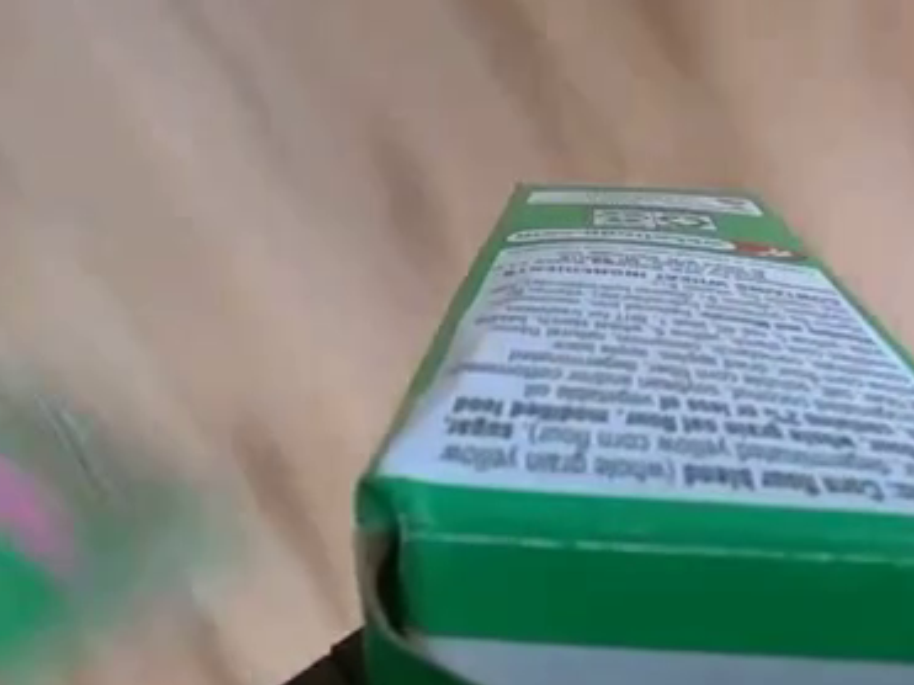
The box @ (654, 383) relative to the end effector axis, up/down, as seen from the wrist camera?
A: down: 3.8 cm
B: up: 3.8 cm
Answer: B: up: 3.8 cm
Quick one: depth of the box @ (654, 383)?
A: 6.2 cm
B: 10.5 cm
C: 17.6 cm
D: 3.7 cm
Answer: A: 6.2 cm
